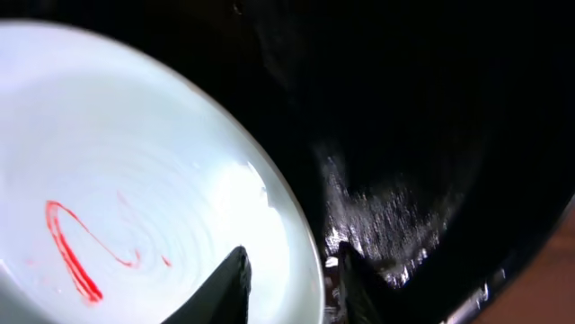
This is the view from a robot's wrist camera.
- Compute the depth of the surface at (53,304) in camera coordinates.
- It's 6.3 inches away.
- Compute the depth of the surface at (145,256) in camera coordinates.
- It's 5.3 inches away.
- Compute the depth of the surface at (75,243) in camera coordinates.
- It's 5.5 inches away.
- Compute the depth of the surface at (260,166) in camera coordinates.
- It's 4.3 inches away.
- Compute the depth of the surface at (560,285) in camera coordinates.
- It's 4.4 inches away.
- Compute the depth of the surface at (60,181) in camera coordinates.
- It's 5.0 inches away.
